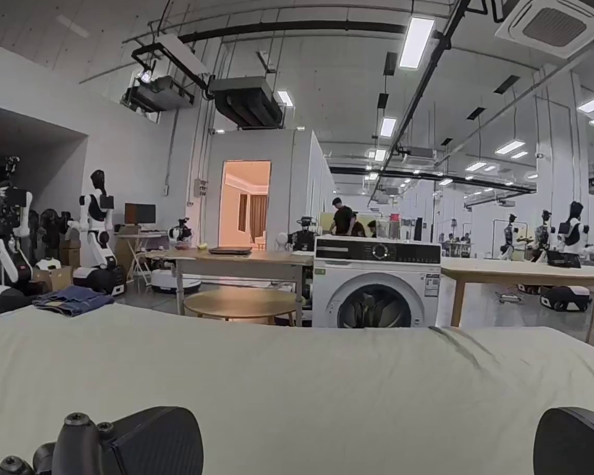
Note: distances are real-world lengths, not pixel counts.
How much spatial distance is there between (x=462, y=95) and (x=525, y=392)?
900.0cm

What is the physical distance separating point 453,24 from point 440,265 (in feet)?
11.421

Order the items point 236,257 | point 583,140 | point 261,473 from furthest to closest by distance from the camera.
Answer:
point 583,140, point 236,257, point 261,473

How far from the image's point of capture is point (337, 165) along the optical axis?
8766mm

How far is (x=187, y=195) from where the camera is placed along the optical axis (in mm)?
5981

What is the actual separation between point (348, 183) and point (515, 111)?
494.7 centimetres

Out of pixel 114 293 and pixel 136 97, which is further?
pixel 136 97

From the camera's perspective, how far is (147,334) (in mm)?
765

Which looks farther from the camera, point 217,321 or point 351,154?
point 351,154

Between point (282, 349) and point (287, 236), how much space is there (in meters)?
2.188

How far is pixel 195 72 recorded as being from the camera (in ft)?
14.491

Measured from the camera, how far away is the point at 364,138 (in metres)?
8.561

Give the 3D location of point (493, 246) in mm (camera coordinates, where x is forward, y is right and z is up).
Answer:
(6051, 4677, -139)

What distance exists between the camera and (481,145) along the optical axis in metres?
7.222

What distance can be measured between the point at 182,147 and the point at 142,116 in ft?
3.636

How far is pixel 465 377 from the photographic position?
1.645 feet

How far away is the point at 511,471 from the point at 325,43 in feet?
24.332

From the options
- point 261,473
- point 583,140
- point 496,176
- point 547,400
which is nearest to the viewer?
point 261,473

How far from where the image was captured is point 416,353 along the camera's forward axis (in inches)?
25.90

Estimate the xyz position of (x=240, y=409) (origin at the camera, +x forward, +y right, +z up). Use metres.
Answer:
(0.436, -0.107, -0.278)

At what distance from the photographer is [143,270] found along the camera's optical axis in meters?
4.355

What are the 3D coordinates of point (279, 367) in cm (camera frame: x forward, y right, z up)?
(61.1, -4.8, -28.0)

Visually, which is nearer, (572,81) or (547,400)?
(547,400)
